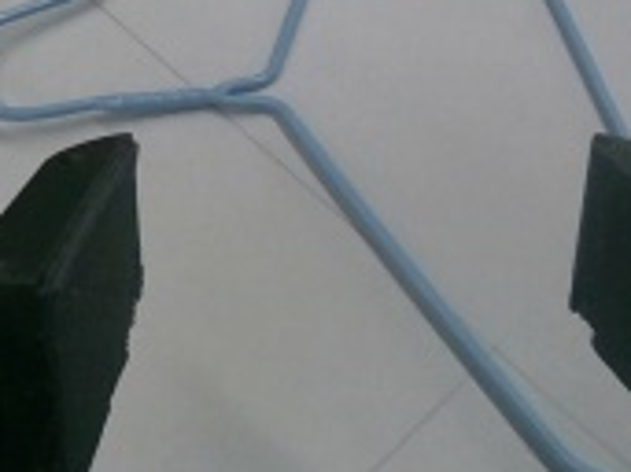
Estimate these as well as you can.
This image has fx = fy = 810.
> How much distance separates the camera from the spot at column 555, row 57? Tell me briefly.
Looks like 26 cm.
> Range to the spot at column 525, row 9? Tell me briefly.
27 cm.
> Depth to the spot at column 544, row 215, please. Answer in a sentence.
It's 23 cm away.
> I'd like the distance from the camera to the spot at column 437, row 425. Tell me briefly.
20 cm, roughly.
